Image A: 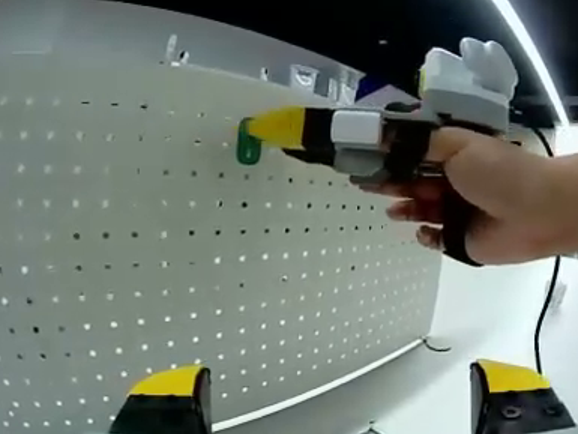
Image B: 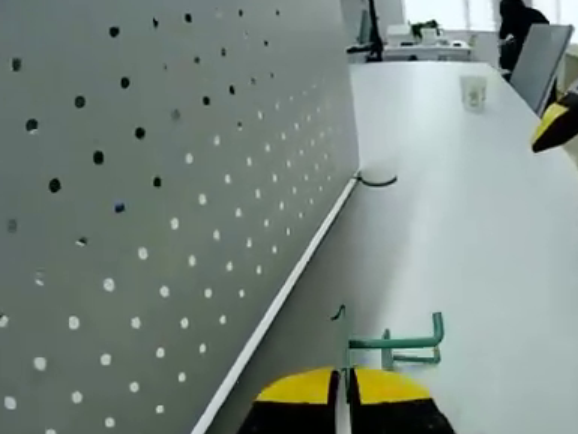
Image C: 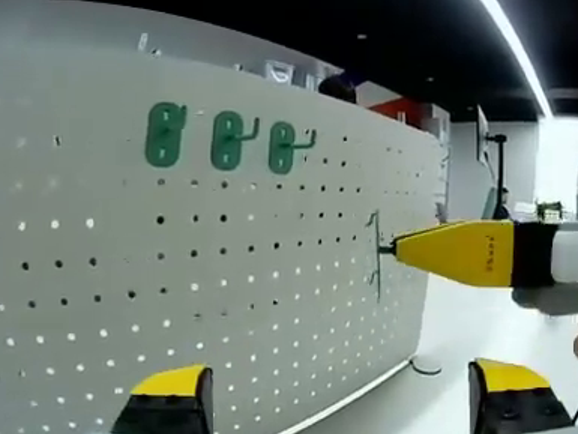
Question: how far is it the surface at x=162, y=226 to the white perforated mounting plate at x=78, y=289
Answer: about 7.7 cm

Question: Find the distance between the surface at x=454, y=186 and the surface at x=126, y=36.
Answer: about 500.3 cm

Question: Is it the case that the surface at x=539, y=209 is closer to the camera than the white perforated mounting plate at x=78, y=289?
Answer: no

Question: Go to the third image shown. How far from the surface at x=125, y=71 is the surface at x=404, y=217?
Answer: about 36.0 cm

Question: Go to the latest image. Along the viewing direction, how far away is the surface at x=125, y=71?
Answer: about 18.0 cm

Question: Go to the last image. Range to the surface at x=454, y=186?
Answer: about 473.1 cm

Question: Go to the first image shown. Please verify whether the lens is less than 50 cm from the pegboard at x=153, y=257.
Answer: yes

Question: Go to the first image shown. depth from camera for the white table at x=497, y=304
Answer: about 71.4 cm

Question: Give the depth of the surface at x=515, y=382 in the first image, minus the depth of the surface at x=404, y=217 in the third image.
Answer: -32.7 cm

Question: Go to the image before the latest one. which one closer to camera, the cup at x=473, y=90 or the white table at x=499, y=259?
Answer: the white table

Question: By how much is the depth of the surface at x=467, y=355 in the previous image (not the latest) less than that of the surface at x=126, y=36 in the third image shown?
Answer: 198.8 cm

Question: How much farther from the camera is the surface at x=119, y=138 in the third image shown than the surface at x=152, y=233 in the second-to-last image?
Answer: 3.5 cm

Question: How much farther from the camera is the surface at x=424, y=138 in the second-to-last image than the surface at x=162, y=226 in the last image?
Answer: 32.1 cm

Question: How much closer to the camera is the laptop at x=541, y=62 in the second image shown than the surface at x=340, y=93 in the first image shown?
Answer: 213.0 cm

